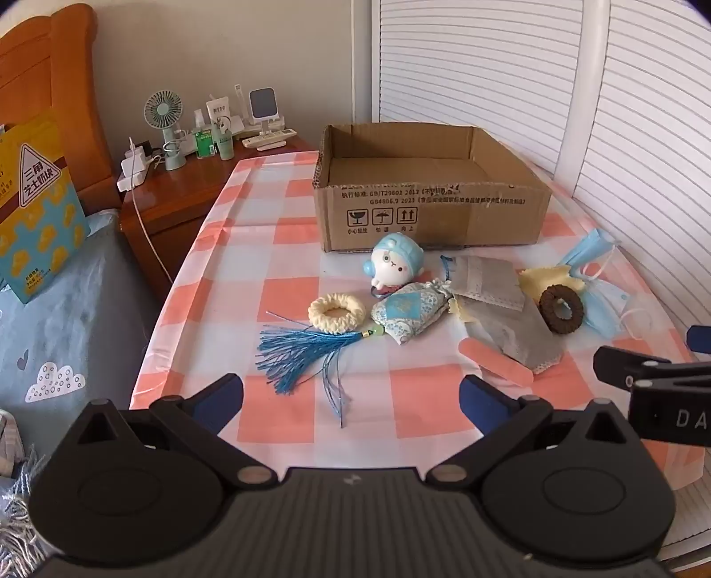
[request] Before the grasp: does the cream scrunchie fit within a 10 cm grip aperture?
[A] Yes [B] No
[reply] [A] Yes
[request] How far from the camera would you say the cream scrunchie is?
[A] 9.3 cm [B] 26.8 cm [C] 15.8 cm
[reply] [B] 26.8 cm
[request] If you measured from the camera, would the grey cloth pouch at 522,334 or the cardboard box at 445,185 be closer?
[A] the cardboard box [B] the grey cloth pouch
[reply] [B] the grey cloth pouch
